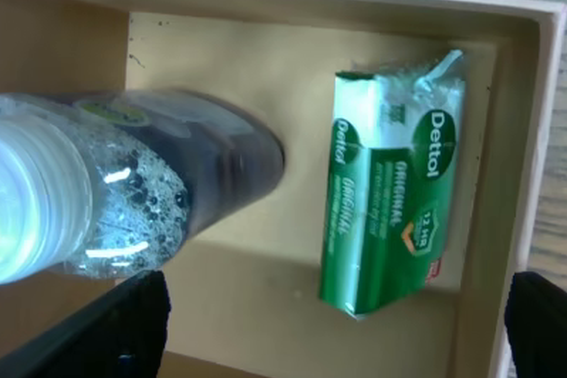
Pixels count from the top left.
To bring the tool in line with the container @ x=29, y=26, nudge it left.
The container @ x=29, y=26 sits 17.7 cm from the camera.
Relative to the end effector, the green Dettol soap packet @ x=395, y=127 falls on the right.
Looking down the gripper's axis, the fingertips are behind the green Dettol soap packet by 8.1 cm.
